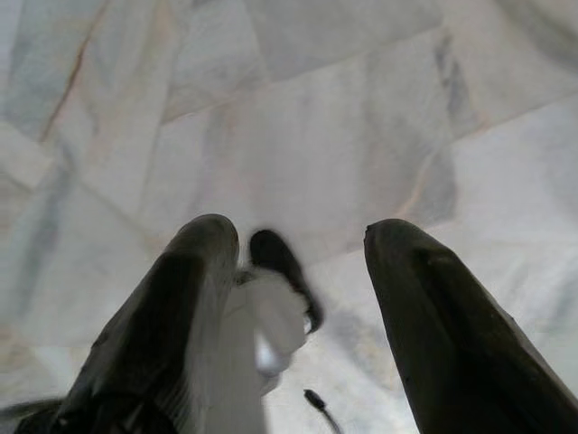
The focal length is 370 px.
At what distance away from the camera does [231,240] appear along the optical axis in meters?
0.097

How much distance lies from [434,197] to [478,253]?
0.122 m

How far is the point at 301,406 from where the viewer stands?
0.650 metres

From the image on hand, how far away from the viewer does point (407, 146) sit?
0.642 m

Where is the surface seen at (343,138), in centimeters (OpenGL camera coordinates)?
(9.9, 12.7, -65.0)

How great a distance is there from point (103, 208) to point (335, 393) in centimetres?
54.5

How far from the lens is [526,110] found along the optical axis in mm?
626

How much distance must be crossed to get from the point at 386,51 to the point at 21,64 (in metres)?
0.697

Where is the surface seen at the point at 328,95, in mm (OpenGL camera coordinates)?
(72, 205, -654)

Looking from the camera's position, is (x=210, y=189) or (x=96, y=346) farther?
(x=210, y=189)

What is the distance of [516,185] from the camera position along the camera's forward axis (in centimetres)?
62.6

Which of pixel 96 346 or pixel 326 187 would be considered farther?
pixel 326 187

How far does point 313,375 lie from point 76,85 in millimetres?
699

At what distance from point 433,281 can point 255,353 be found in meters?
0.206

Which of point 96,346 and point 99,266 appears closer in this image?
point 96,346

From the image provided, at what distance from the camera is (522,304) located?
62.3 cm

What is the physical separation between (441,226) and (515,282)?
15.7 centimetres

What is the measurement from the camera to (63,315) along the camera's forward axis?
2.293 ft

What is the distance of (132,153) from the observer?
2.250ft

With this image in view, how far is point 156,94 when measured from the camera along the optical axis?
68.3 cm

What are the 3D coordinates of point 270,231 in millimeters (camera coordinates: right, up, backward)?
(-31, -38, -656)
